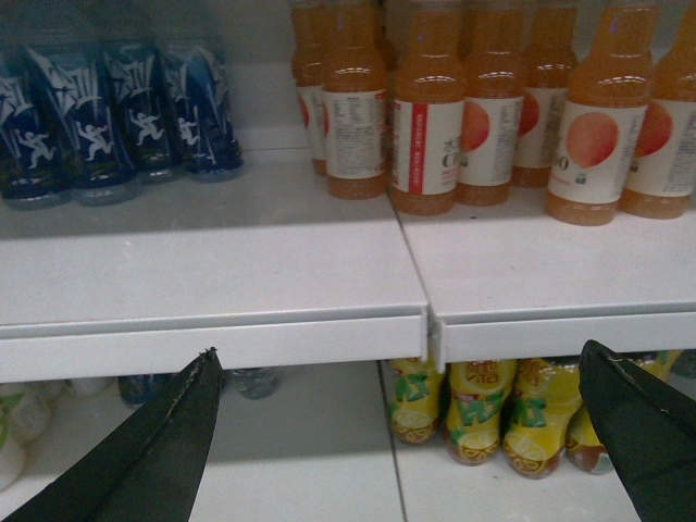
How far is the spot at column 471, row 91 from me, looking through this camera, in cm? Roughly 39.1 cm
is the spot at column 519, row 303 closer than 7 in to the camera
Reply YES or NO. NO
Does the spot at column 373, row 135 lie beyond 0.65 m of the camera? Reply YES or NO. NO
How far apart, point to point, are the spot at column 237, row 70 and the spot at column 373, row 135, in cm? Roughly 20.6 cm
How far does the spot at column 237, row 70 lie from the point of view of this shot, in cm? Roughly 50.5 cm
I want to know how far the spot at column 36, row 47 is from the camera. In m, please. Roughly 0.380 m
